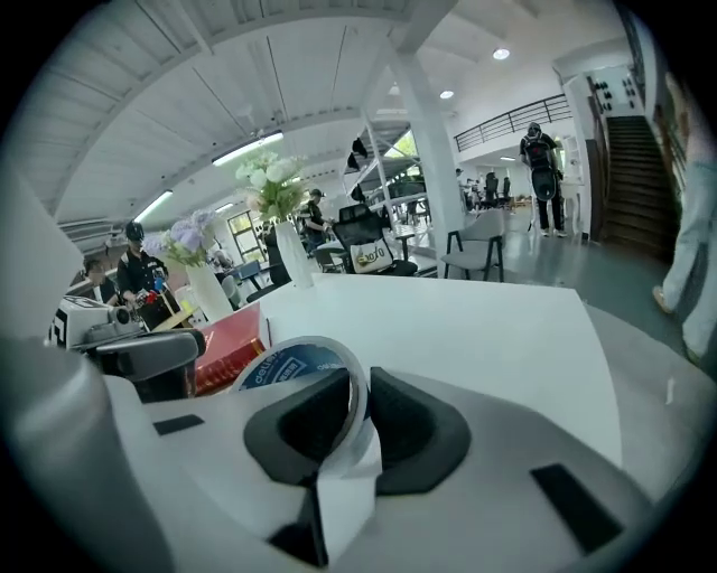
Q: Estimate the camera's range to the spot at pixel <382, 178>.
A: roughly 4.8 ft
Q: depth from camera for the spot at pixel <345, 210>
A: roughly 5.6 ft
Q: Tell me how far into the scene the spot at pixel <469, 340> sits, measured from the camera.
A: roughly 0.6 ft
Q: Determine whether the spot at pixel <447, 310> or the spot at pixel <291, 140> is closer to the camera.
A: the spot at pixel <447, 310>
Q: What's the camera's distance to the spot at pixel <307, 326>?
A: roughly 1.0 ft
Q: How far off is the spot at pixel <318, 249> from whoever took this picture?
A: roughly 7.8 ft
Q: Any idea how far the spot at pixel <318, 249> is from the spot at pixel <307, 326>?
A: roughly 7.2 ft
